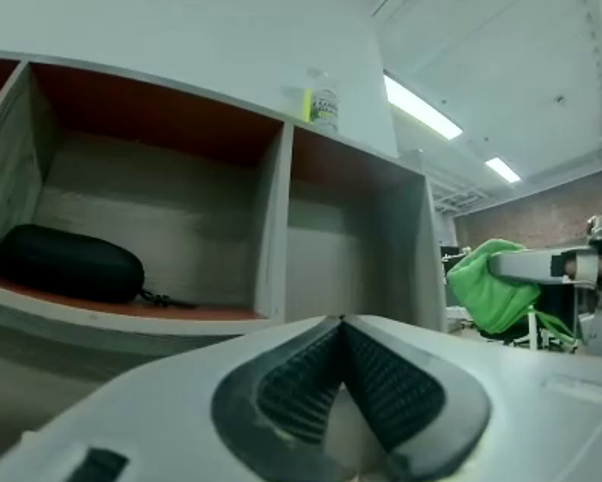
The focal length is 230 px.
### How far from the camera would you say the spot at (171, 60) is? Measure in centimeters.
30.6 cm

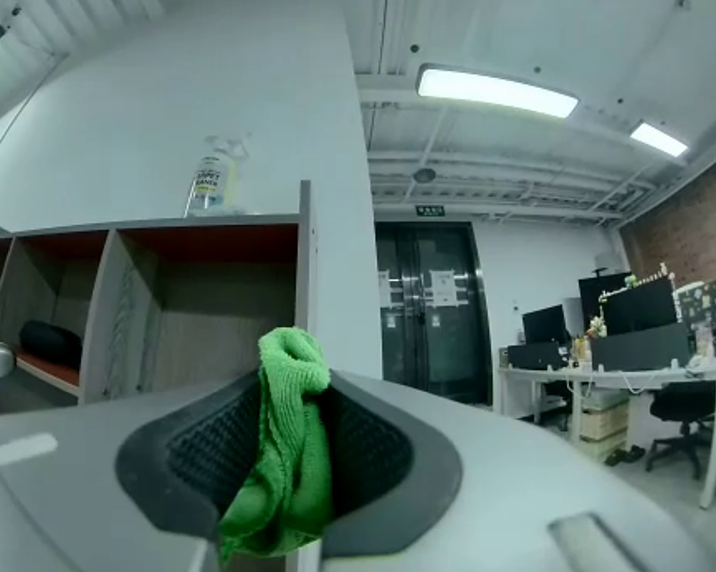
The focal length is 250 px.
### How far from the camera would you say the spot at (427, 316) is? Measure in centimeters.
309.6 cm

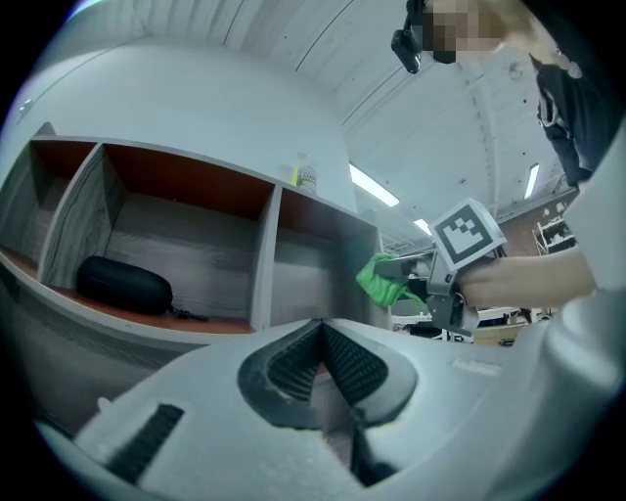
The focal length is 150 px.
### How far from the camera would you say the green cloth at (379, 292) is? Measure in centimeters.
25.7 cm

